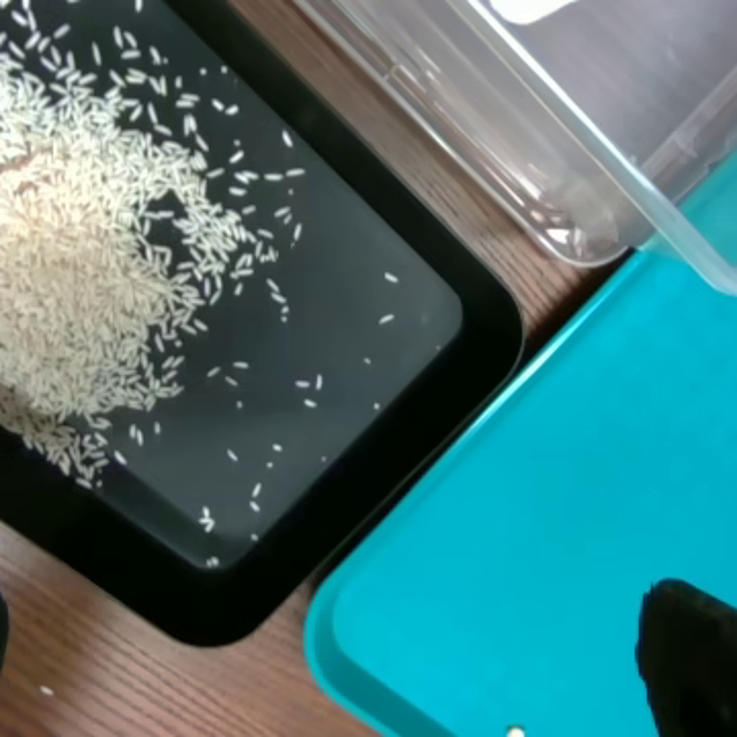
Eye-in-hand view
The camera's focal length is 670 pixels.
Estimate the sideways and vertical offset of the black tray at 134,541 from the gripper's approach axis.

Left by 0.083 meters; down by 0.122 meters.

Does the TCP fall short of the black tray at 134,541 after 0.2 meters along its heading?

Nope.

